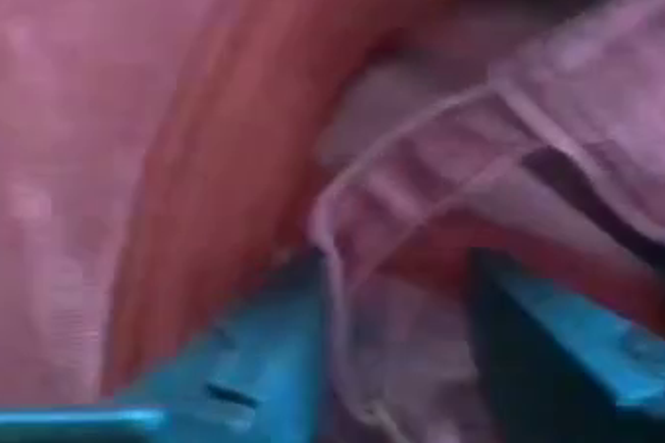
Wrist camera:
What about the cloth at (x=385, y=200), within 30 millimetres of the jaw tips? -> Yes.
